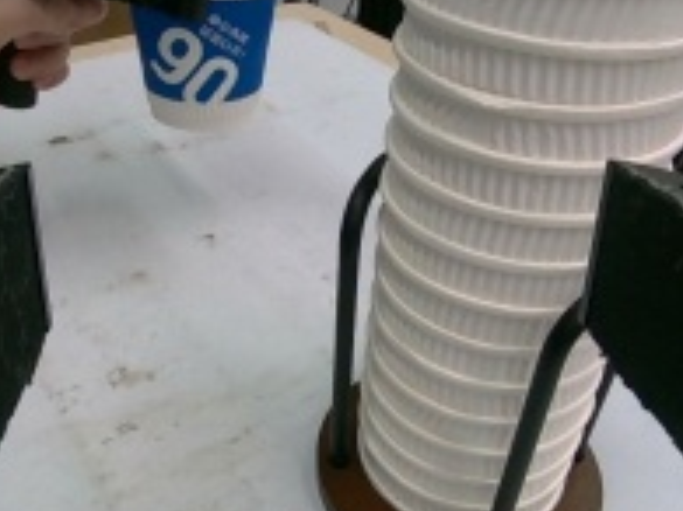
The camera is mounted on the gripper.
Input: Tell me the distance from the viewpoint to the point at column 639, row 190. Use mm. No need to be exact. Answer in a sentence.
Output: It's roughly 100 millimeters from the lens.
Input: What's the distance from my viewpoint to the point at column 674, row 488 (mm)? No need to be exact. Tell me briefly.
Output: Maybe 311 millimeters.
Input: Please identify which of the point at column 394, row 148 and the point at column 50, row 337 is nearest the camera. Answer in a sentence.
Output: The point at column 394, row 148 is nearer the lens.
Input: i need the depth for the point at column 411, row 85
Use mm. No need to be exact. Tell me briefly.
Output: 203 millimeters.
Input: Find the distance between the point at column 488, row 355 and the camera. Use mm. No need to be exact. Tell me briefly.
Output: Roughly 222 millimeters from the viewpoint.
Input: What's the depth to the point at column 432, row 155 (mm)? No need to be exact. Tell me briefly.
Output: Around 202 millimeters.
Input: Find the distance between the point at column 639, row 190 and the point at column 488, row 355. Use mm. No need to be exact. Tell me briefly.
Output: About 127 millimeters, straight-line.
